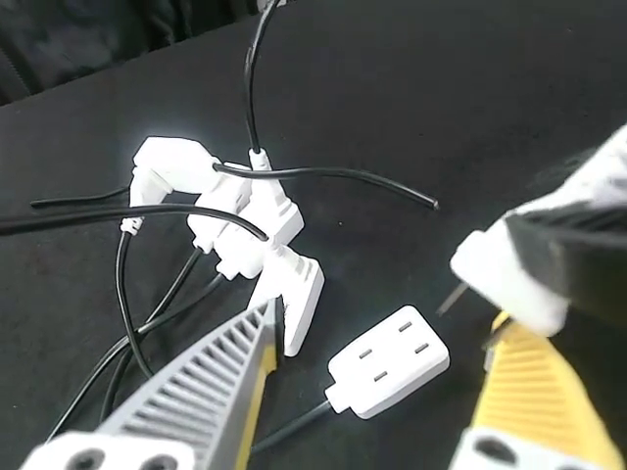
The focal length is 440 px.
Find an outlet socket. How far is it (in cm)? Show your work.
Pixel: (387, 363)
Opposite edges: (329, 402), (434, 331)
Apparent span = sqrt((434 - 329)**2 + (402 - 331)**2) = 127 px
Physical span ~ 5.8 cm
Distance from the camera = focal length * physical span / apparent span = 440 * 5.8 / 127 = 20.1 cm
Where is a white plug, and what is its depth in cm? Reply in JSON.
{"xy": [502, 279], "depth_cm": 10.4}
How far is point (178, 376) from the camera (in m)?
0.091
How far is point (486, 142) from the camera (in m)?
0.282
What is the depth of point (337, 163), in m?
0.295
